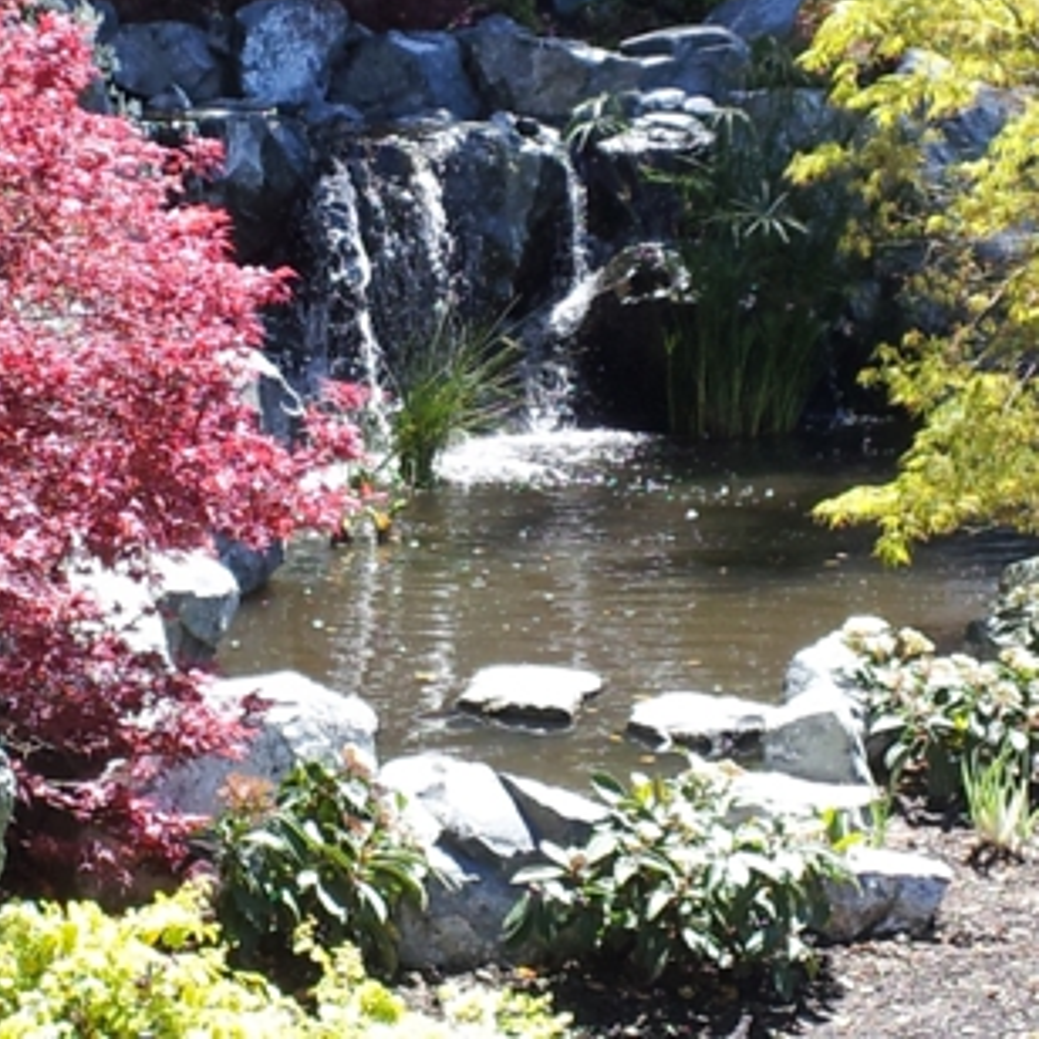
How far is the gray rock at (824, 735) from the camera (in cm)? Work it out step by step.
Opposite edges: (762, 740), (864, 740)
Actual size ~ 28.8 cm
Size in pixels = 864 - 762 = 102 px
Focal length ~ 2500 px
Depth = focal length * actual size / size in pixels = 2500 * 28.8 / 102 = 705.9 cm
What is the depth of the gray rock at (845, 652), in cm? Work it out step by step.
Opposite edges: (784, 699), (892, 628)
Actual size ~ 39.2 cm
Size in pixels = sqrt((892 - 784)**2 + (699 - 628)**2) = 129 px
Depth = focal length * actual size / size in pixels = 2500 * 39.2 / 129 = 759.7 cm
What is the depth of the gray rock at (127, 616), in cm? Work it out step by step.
Opposite edges: (77, 557), (173, 658)
Actual size ~ 38.1 cm
Size in pixels = sqrt((173 - 77)**2 + (658 - 557)**2) = 139 px
Depth = focal length * actual size / size in pixels = 2500 * 38.1 / 139 = 685.3 cm
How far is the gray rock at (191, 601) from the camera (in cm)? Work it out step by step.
Opposite edges: (197, 550), (197, 666)
Actual size ~ 36.8 cm
Size in pixels = 666 - 550 = 116 px
Depth = focal length * actual size / size in pixels = 2500 * 36.8 / 116 = 793.1 cm
